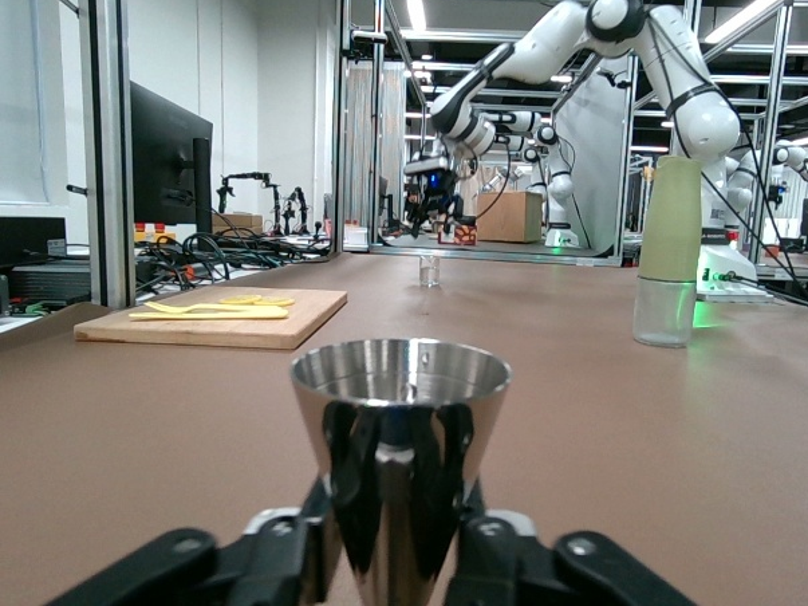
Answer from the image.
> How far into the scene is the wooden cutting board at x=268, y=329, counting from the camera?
57.3 centimeters.
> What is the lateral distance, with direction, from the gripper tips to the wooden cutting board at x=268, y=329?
Left: 17.3 centimeters.
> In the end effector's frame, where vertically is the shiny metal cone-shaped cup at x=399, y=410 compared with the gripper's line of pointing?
Up: 4.6 centimeters.
